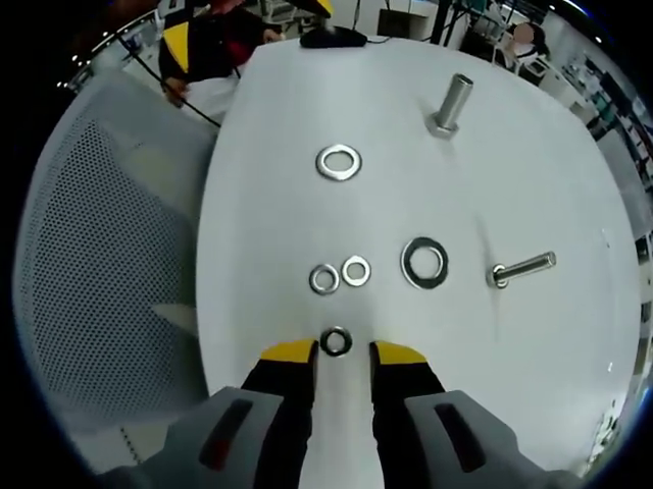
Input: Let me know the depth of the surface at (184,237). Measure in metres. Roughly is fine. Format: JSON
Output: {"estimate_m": 0.15}
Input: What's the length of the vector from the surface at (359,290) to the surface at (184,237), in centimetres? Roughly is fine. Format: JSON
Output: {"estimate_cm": 15}
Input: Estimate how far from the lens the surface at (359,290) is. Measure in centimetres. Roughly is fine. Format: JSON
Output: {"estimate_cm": 13}
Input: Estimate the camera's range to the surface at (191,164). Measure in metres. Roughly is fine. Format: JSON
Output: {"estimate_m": 0.16}
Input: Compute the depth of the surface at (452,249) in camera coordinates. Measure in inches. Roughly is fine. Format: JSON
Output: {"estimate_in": 5}
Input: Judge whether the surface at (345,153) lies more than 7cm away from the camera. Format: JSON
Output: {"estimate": true}
